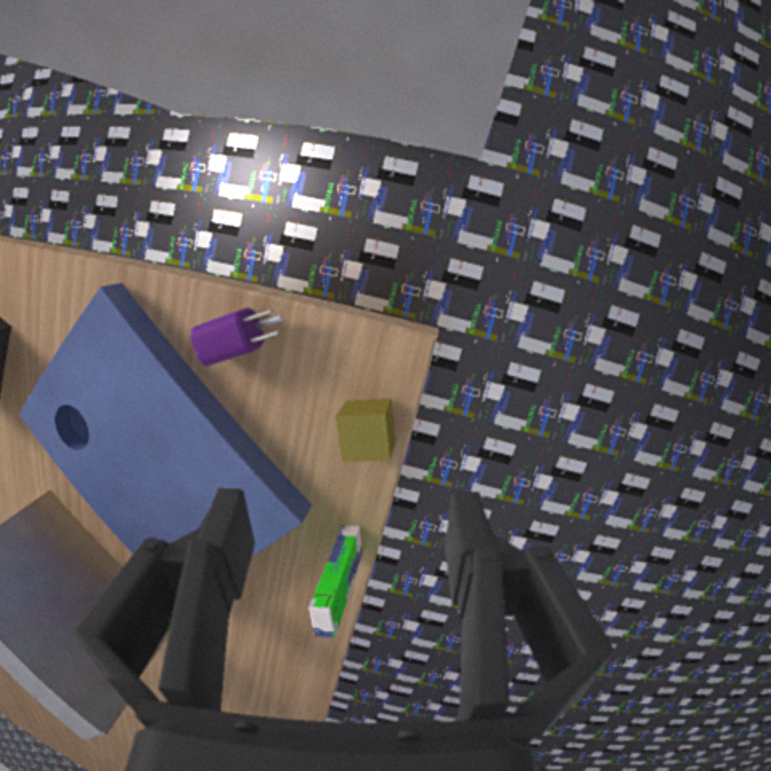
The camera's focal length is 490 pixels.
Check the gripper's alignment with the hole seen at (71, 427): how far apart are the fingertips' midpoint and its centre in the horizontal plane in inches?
9.5 in.
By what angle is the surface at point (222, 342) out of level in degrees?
2 deg.
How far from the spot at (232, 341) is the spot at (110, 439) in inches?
5.1 in.
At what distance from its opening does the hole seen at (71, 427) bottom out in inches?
0.7 in.
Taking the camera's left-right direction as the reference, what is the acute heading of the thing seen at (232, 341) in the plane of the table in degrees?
17 deg.
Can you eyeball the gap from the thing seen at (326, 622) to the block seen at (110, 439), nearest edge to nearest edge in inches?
1.0 in.
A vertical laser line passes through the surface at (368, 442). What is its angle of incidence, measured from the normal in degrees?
0 deg.
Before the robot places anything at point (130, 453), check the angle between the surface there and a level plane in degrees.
0 deg.
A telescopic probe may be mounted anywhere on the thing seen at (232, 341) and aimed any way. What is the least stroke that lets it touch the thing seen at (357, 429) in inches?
2.2 in.
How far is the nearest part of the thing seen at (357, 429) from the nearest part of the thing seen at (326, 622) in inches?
2.4 in.
